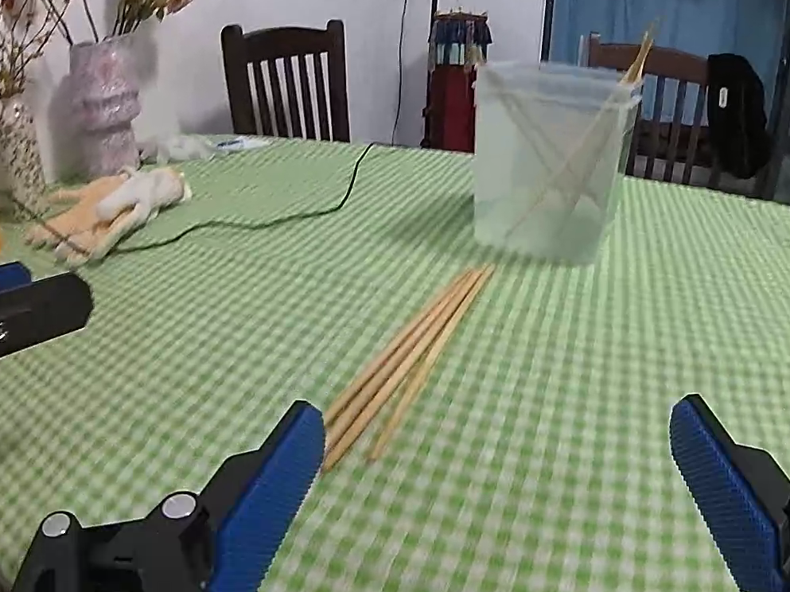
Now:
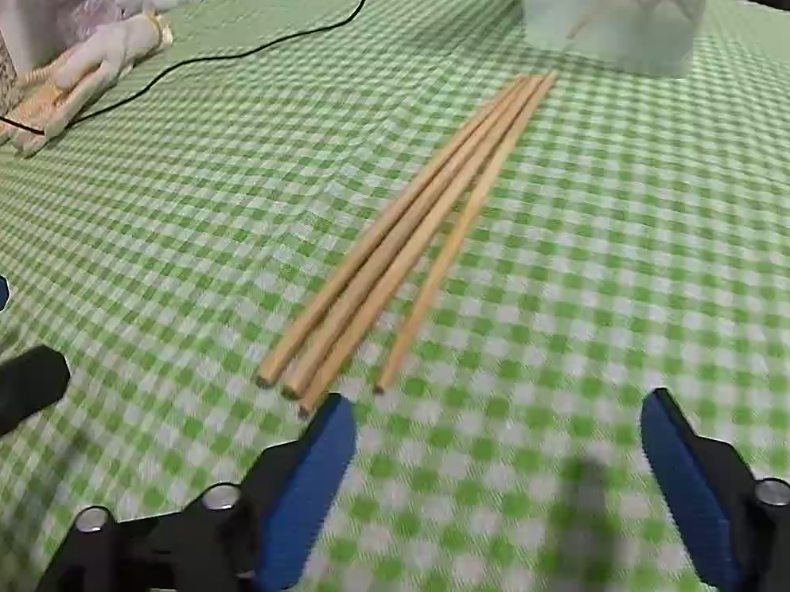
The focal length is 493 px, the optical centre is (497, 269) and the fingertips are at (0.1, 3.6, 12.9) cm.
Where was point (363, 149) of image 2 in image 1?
[354, 321]
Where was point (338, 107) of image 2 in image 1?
[335, 284]
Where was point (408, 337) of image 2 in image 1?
[377, 454]
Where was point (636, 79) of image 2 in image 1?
[553, 269]
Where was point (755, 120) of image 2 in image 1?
[645, 295]
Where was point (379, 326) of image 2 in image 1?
[358, 445]
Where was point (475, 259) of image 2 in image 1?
[423, 406]
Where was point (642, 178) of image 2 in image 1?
[545, 346]
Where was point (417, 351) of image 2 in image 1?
[382, 461]
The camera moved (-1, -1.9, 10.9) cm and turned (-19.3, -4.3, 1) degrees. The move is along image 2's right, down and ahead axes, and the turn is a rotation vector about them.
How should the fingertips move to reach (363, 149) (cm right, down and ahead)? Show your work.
Match in image 1: (354, 321)
Lens distortion: small
With the camera's turn undone = (354, 321) rotated by (19.3, 4.3, -1) degrees = (391, 155)
Shift in x = 391 - 363 = 28 px
Pixels from centre = 391 - 497 = -106 px
Depth = (focal length * move right - pixels from centre * move ahead) / shift = (493 * (-1) - (-106) * 10.9) / 28 = (-493 - (-1155.4)) / 28 = 662.4 / 28 = 23.7 cm
Right of the camera ~ -6.8 cm
Down from the camera ~ -6.1 cm
Offset = (right, down, depth) - fingertips = (-6.8, -6.1, 23.7) - (0.1, 3.6, 12.9) = (-6.9, -9.7, 10.8) cm
Between the fingers? no
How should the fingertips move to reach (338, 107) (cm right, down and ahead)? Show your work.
Match in image 1: (335, 284)
Lens distortion: too large to triangulate
Depth by eye ~ 27.9 cm
Right of the camera ~ -9.7 cm
Down from the camera ~ -9.9 cm
Offset = (right, down, depth) - fingertips = (-9.7, -9.9, 27.9) - (0.1, 3.6, 12.9) = (-9.8, -13.5, 15.0) cm
Between the fingers? no
